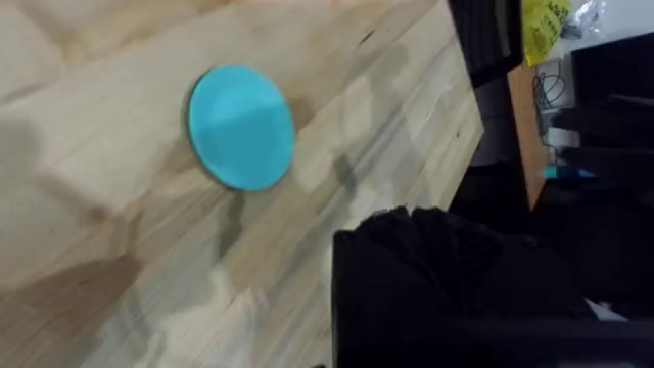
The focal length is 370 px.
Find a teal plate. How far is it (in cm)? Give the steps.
Pixel: (241, 131)
Edge pixels: (241, 65), (241, 188)
Size in pixels = 188 - 65 = 123 px
True size: about 11.1 cm
Distance = focal length * true size / size in pixels = 370 * 11.1 / 123 = 33.4 cm
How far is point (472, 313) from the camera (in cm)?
12.7
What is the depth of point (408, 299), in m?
0.13
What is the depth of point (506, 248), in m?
0.16
